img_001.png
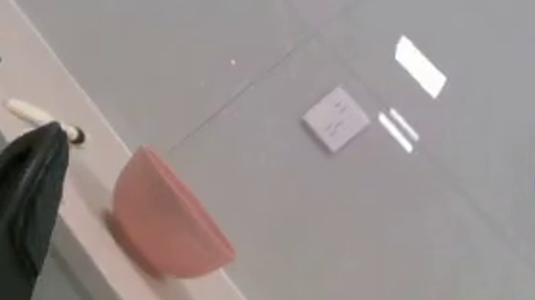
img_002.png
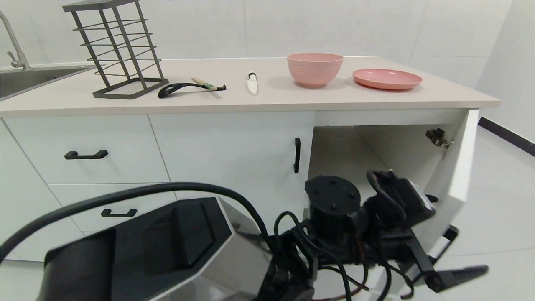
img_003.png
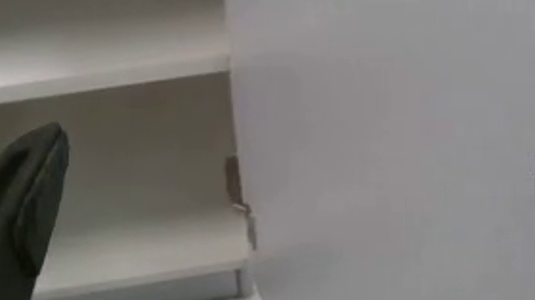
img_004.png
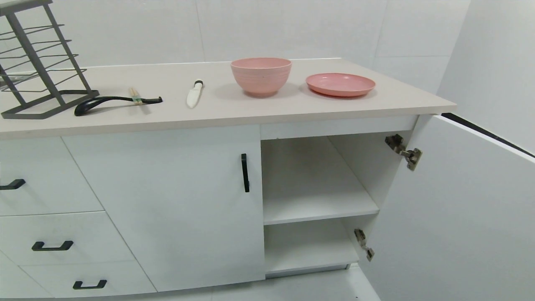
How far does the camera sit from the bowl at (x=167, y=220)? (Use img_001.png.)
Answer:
54.2 centimetres
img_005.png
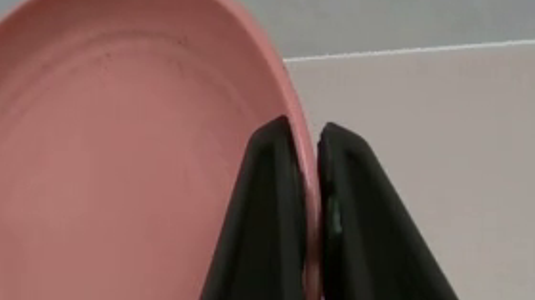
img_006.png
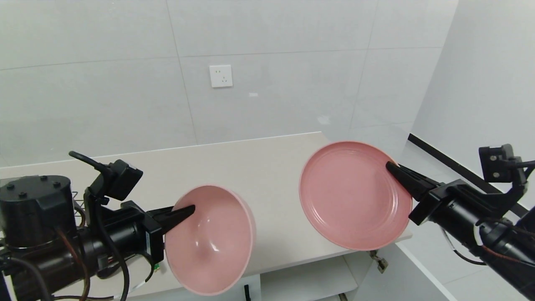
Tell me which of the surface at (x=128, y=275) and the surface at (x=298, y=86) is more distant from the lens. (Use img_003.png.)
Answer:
The surface at (x=128, y=275)
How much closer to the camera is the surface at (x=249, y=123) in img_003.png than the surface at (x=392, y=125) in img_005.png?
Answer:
12.5 centimetres
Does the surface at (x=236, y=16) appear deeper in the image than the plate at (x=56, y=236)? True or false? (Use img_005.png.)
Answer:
False
